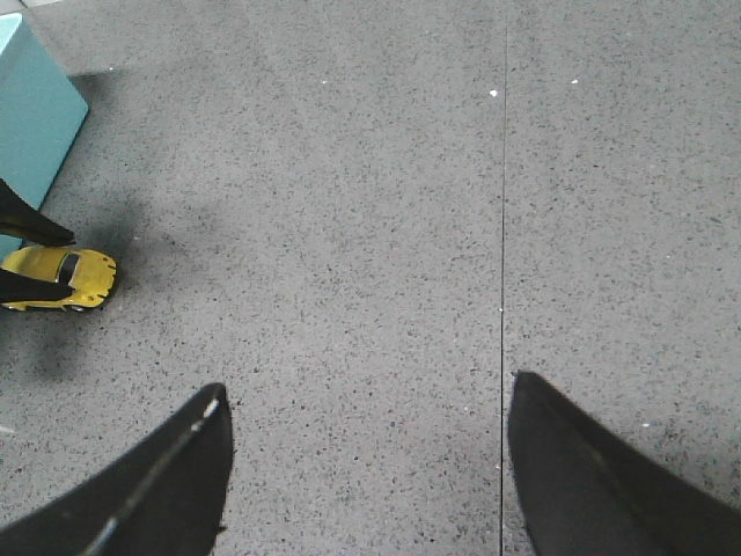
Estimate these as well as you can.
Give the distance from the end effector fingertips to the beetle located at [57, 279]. 37.3 centimeters
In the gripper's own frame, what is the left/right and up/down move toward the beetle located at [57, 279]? left 22.7 centimeters, down 8.4 centimeters
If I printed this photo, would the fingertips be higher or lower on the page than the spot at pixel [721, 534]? higher
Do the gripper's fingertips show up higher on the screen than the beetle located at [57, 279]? no
